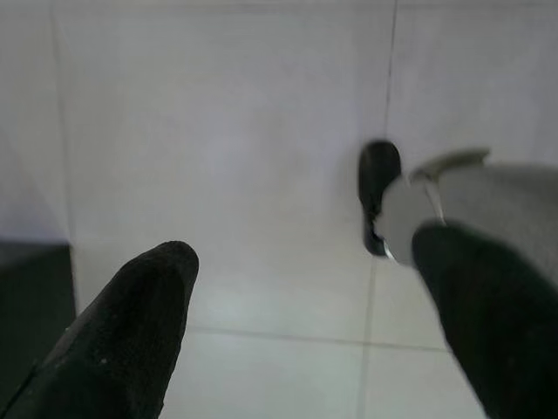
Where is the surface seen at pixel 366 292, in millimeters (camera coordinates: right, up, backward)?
(155, -153, -649)

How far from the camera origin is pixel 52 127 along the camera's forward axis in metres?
0.65

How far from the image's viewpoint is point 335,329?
0.67m

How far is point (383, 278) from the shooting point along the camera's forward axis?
0.64 metres

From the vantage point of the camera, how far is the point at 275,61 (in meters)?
0.59

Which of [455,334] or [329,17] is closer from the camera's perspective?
[455,334]

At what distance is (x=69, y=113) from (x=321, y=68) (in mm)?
458

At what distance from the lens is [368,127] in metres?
0.59

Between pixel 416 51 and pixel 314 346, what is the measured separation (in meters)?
0.55

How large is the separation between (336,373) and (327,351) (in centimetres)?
5.0

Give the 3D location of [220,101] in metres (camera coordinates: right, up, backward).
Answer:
(-0.106, 0.184, -0.609)

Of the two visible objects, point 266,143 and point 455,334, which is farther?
point 266,143

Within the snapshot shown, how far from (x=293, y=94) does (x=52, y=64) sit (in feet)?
1.41

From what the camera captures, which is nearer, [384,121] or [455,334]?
[455,334]

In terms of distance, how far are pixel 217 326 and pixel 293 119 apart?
0.42 metres

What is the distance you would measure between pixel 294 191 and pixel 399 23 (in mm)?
318

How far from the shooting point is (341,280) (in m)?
0.65

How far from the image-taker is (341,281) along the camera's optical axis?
2.130 ft

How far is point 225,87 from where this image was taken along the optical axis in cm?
60.3

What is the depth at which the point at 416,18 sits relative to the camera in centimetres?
55.5

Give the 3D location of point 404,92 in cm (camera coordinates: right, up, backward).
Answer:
(20.0, 18.9, -57.8)
